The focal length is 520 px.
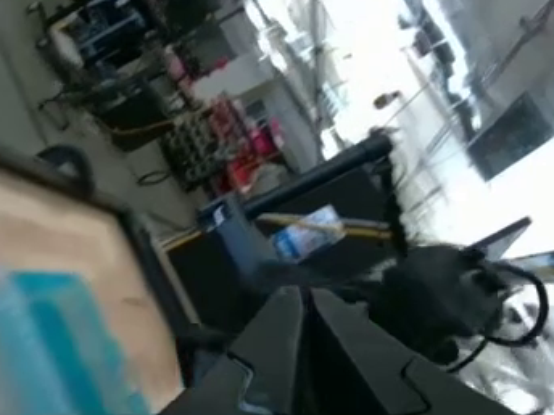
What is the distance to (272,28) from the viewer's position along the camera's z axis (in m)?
4.421

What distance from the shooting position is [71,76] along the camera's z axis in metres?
3.614

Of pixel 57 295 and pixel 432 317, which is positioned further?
pixel 57 295

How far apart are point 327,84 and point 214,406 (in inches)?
180.60

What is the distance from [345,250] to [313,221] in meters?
0.150

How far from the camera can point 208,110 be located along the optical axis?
14.290 ft

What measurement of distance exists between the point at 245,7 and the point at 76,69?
1.549m

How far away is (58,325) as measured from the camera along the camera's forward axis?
0.450 meters

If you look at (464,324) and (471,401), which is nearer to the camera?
(471,401)

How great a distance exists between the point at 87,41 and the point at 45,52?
299 millimetres

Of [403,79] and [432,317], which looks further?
[403,79]

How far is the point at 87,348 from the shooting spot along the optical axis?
471 mm

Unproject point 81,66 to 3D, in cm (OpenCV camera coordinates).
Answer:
(-137.9, -98.9, 362.8)

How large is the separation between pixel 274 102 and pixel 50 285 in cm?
414.9

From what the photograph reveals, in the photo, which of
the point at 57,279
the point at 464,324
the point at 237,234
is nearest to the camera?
the point at 464,324

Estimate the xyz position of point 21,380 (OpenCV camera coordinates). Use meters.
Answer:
(-0.177, 0.120, 0.350)

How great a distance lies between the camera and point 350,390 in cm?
7.3

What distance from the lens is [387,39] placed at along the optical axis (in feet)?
14.458

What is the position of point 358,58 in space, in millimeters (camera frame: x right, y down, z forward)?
(684, -1259, 4477)

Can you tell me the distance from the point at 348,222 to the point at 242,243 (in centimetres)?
38.7

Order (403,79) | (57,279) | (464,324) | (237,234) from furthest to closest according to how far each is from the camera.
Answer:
(403,79) → (237,234) → (57,279) → (464,324)

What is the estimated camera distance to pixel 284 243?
1.531m

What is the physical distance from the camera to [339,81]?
4.488 meters
